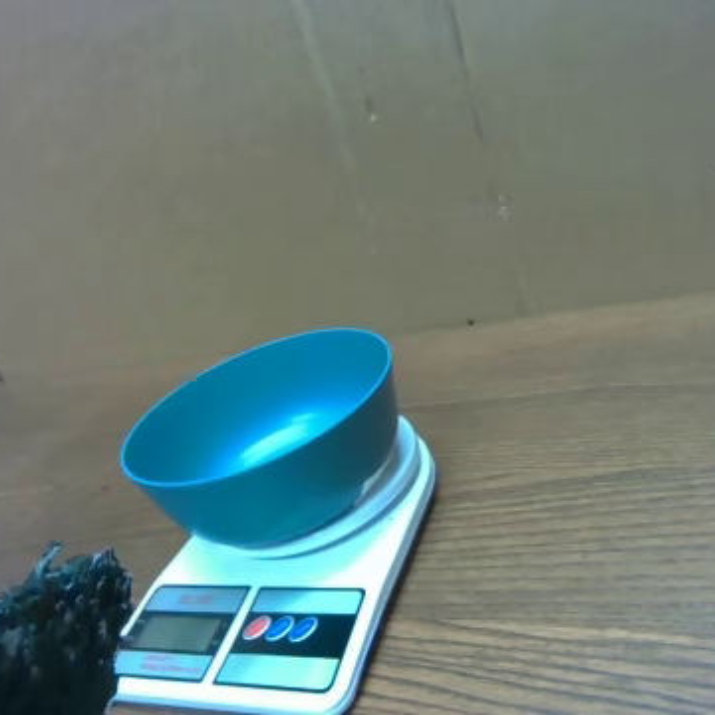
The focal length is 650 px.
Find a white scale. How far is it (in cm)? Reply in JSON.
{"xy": [255, 624], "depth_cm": 33.7}
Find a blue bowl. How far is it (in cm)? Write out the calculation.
Position in the image: (233, 487)
Edge pixels: (156, 501), (392, 383)
Size in the image = √((392 − 156)² + (501 − 383)²) = 264 px
Real size ≈ 13.7 cm
Distance = focal length × real size ÷ size in the image = 650 × 13.7 ÷ 264 = 33.7 cm
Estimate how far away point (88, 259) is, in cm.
77.7
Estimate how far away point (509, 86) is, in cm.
54.3
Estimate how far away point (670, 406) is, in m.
0.444
